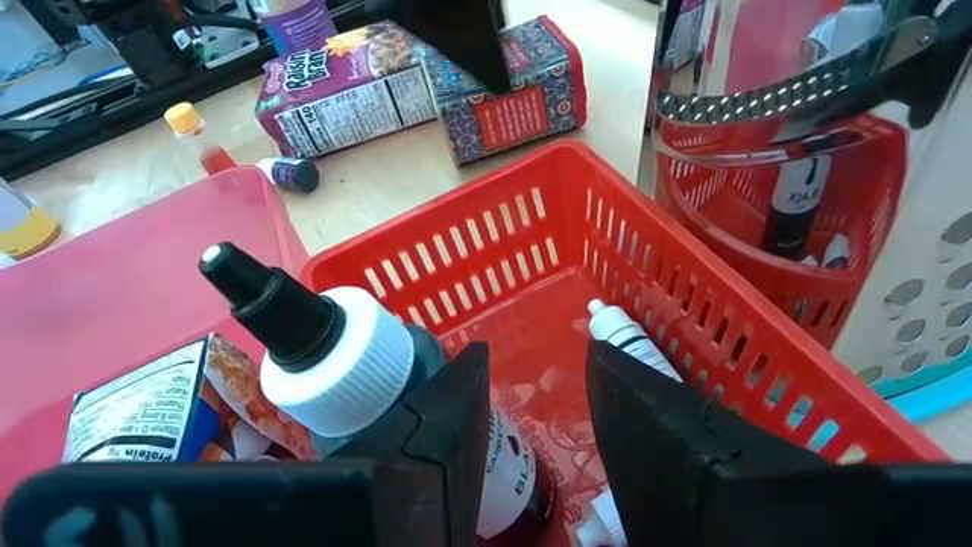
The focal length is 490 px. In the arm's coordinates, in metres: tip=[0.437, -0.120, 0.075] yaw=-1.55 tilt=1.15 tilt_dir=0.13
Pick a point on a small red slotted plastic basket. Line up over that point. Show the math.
Small red slotted plastic basket: at (609, 260)
Spot straight below the gripper: (569, 480)
Error right in the picture ≈ 0.025 m
Error up in the picture ≈ 0.066 m
Picture right, in the arm's axes = (cos(yaw), sin(yaw)) = (cos(-1.55), sin(-1.55)) = (0.021, -1.000)
Picture up, in the arm's axes = (-sin(yaw), cos(yaw)) = (1.000, 0.021)
Move = error right × picture right + error up × picture up = 0.025 × (0.021, -1.000) + 0.066 × (1.000, 0.021) = (0.067, -0.024) m
Goal = tip + move = (0.437, -0.120) + (0.067, -0.024) = (0.504, -0.144) m
Length of the move = √(0.067² + (-0.024)²) = 0.071 m
Lined up already (within 0.02 m)? 0.071 ≥ 0.02, so no
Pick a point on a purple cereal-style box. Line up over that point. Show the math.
Purple cereal-style box: at (342, 91)
Spot straight below the gripper: (569, 480)
Error right in the picture ≈ -0.103 m
Error up in the picture ≈ 0.214 m
Picture right, in the arm's axes = (cos(yaw), sin(yaw)) = (cos(-1.55), sin(-1.55)) = (0.021, -1.000)
Picture up, in the arm's axes = (-sin(yaw), cos(yaw)) = (1.000, 0.021)
Move = error right × picture right + error up × picture up = -0.103 × (0.021, -1.000) + 0.214 × (1.000, 0.021) = (0.212, 0.107) m
Goal = tip + move = (0.437, -0.120) + (0.212, 0.107) = (0.649, -0.013) m
Length of the move = √(0.212² + 0.107²) = 0.237 m
Lined up already (within 0.02 m)? 0.237 ≥ 0.02, so no
